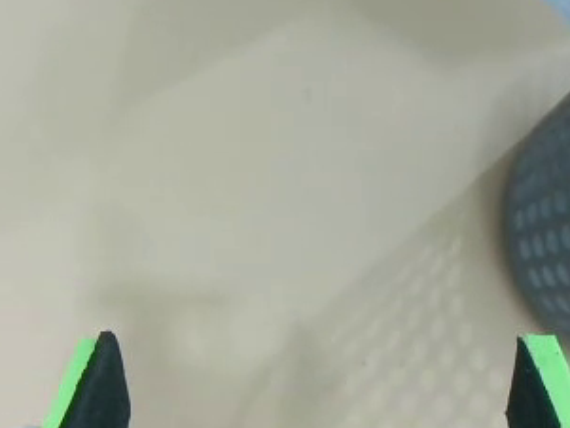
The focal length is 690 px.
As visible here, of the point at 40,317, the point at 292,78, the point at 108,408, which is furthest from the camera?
the point at 292,78

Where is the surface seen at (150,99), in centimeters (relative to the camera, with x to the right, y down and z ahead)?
(-8.9, -7.4, 44.2)

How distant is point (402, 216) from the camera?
458 mm

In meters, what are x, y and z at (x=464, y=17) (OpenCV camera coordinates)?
(0.136, -0.148, 0.493)

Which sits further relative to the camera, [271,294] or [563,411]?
[271,294]

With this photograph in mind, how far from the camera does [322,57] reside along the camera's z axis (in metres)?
0.468

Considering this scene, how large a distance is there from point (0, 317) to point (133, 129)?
14.8cm

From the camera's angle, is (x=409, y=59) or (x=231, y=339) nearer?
(x=231, y=339)

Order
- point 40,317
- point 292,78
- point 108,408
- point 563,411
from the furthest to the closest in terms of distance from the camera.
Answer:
point 292,78 → point 40,317 → point 108,408 → point 563,411

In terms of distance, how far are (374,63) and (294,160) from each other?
93 mm

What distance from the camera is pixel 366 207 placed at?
45.4 cm

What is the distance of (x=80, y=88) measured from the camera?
0.435 meters

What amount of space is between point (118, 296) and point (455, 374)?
227mm

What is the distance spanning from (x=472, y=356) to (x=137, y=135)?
26.8 cm

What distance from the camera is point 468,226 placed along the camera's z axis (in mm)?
465

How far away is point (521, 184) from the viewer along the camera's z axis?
1.403 feet

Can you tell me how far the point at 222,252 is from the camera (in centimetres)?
43.4

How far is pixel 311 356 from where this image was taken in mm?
432

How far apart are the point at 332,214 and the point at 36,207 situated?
0.192 metres

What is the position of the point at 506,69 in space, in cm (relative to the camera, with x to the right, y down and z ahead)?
(16.7, -10.9, 49.2)

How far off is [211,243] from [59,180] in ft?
0.345

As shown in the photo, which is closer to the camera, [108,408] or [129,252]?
[108,408]

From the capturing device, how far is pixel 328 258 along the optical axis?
1.457ft
